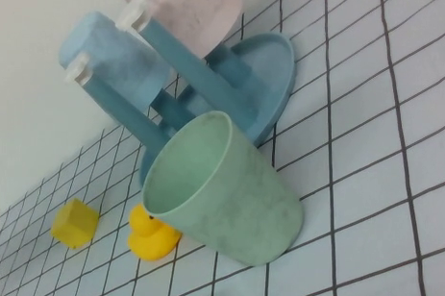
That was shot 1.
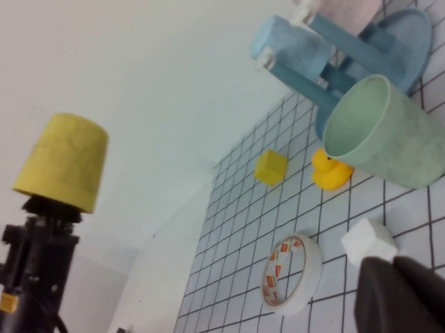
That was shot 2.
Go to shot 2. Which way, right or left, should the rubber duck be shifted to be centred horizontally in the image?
left
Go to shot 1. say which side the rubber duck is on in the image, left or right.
left
